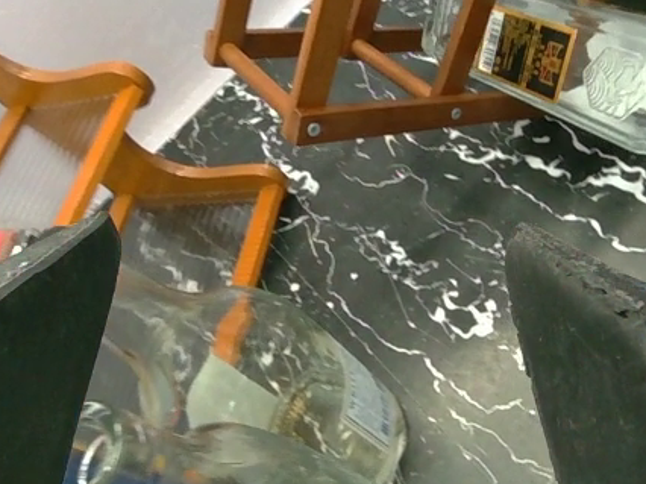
side offset from the fingertips to the wine bottle at (639, 76) - Right: 16cm.
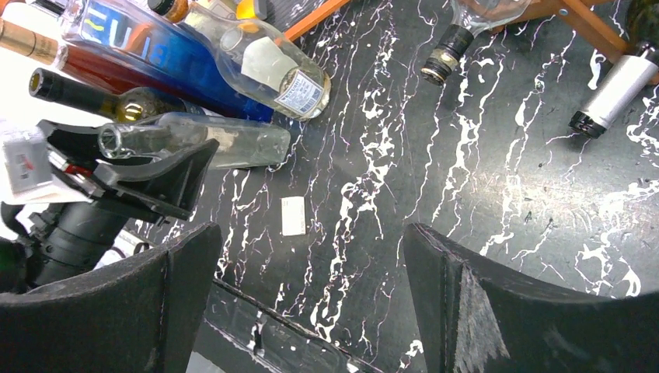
side offset from the fingertips to the dark bottle at (143, 102) - Left: 20cm.
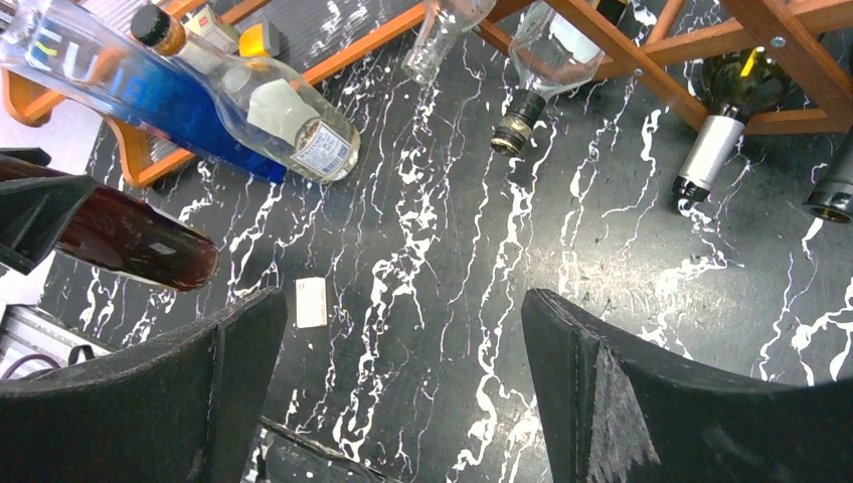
side offset from the fingertips to the rack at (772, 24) - Right: 21cm.
